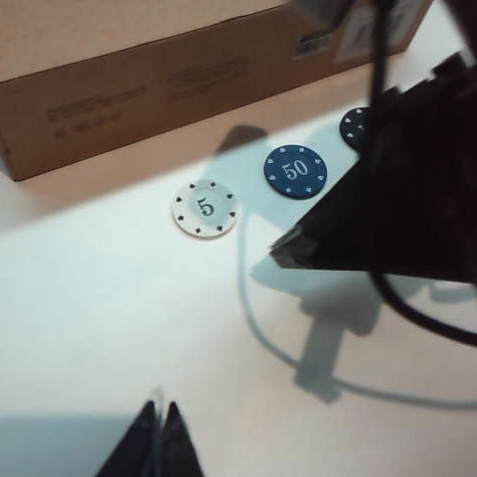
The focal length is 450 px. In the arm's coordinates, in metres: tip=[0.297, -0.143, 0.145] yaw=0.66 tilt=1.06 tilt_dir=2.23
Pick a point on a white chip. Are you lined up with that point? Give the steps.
White chip: at (205, 209)
Where the gripper would land if lowered vertically: (174, 471)
Error right in the picture ≈ 0.010 m
Error up in the picture ≈ 0.132 m
Picture right, in the arm's axes = (cos(yaw), sin(yaw)) = (cos(0.66), sin(0.66)) = (0.790, 0.613)
Picture up, in the arm's axes = (-sin(yaw), cos(yaw)) = (-0.613, 0.790)
Move = error right × picture right + error up × picture up = 0.010 × (0.790, 0.613) + 0.132 × (-0.613, 0.790) = (-0.073, 0.110) m
Goal = tip + move = (0.297, -0.143) + (-0.073, 0.110) = (0.224, -0.033) m
Distance to move = √((-0.073)² + 0.110²) = 0.132 m
Lined up (within 0.02 m)? 0.132 ≥ 0.02, so no
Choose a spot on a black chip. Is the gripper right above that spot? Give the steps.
Black chip: at (356, 125)
Where the gripper would land if lowered vertically: (174, 471)
Error right in the picture ≈ 0.106 m
Error up in the picture ≈ 0.201 m
Picture right, in the arm's axes = (cos(yaw), sin(yaw)) = (cos(0.66), sin(0.66)) = (0.790, 0.613)
Picture up, in the arm's axes = (-sin(yaw), cos(yaw)) = (-0.613, 0.790)
Move = error right × picture right + error up × picture up = 0.106 × (0.790, 0.613) + 0.201 × (-0.613, 0.790) = (-0.039, 0.224) m
Goal = tip + move = (0.297, -0.143) + (-0.039, 0.224) = (0.258, 0.081) m
Distance to move = √((-0.039)² + 0.224²) = 0.227 m
Lined up (within 0.02 m)? 0.227 ≥ 0.02, so no
